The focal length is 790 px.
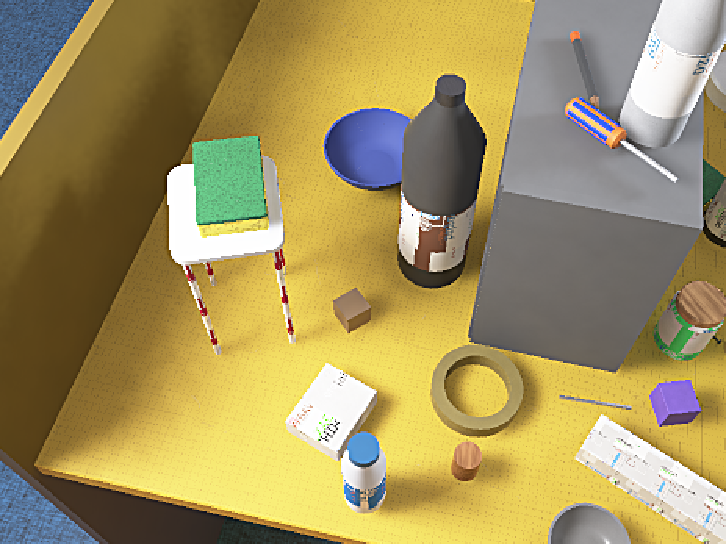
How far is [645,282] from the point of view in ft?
2.502

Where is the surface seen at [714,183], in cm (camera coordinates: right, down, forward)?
(47.5, -11.9, 103.8)

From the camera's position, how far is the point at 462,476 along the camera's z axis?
85.0cm

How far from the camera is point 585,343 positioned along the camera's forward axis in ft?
2.913

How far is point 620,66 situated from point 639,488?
0.443m

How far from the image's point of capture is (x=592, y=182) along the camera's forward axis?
70.6 cm

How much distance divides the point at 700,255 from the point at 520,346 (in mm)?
293

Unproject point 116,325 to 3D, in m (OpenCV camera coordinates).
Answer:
(-0.298, 0.065, 0.973)

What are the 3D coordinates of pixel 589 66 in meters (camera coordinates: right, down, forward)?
(0.229, -0.208, 0.778)

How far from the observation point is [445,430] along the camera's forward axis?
2.938ft

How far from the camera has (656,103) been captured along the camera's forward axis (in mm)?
684

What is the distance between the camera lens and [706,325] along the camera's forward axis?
0.861m

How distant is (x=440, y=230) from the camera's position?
887 millimetres

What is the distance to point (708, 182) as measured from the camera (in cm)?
104.0
